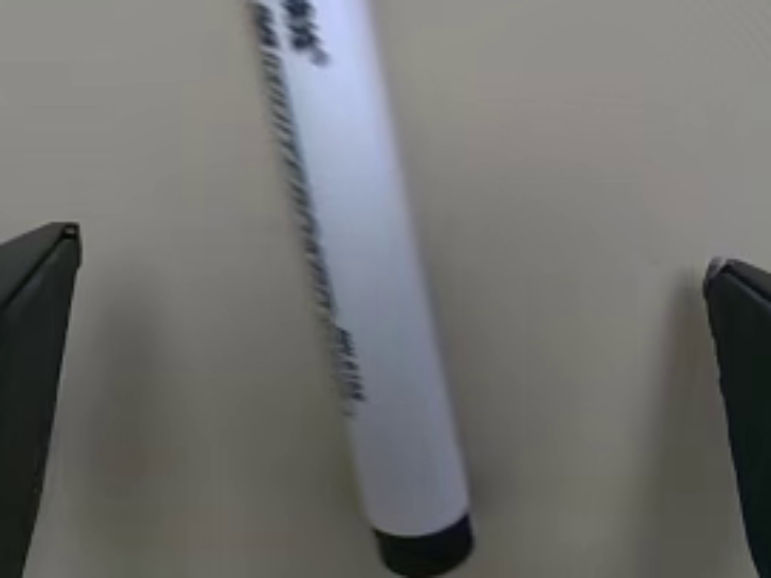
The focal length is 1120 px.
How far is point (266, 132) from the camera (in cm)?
14.9
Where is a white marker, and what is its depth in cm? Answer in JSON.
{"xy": [331, 140], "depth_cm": 13.4}
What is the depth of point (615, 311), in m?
0.144
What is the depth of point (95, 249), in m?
0.164
